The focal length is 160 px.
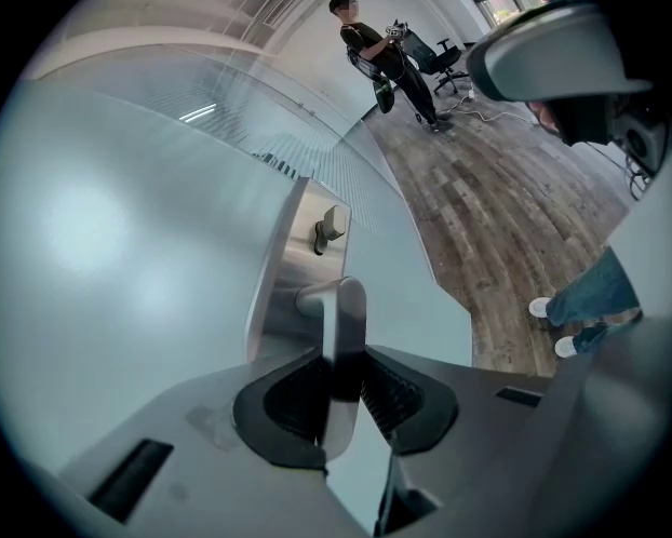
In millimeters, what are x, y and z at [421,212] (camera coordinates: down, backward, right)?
(-450, -1167, 679)

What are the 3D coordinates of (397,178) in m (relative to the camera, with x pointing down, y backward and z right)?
(-0.960, -1.544, 0.647)

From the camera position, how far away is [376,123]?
2597 millimetres

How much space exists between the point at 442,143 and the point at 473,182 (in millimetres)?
700

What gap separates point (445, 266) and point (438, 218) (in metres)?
0.38

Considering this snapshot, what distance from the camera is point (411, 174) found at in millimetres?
1400

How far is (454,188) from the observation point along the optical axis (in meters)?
0.99

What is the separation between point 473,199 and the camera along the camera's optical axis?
2.807ft

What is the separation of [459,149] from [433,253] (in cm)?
104.4

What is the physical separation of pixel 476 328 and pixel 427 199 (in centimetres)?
101.5

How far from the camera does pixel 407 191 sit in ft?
4.47

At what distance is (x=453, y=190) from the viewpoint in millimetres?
996

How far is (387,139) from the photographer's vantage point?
6.629ft

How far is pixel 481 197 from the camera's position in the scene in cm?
81.5

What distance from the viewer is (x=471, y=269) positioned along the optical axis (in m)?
0.77

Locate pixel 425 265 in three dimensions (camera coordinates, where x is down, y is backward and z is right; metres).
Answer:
(-0.023, -0.934, 0.550)

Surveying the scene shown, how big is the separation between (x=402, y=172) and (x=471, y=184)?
0.79m
